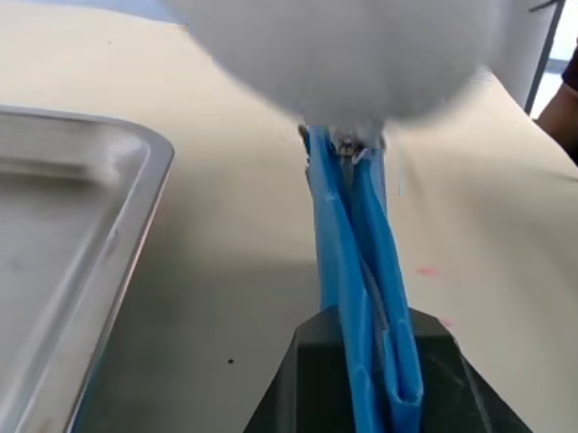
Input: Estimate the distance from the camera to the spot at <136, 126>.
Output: 11.3 inches
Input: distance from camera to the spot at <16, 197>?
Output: 10.3 inches
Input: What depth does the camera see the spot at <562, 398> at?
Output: 6.8 inches
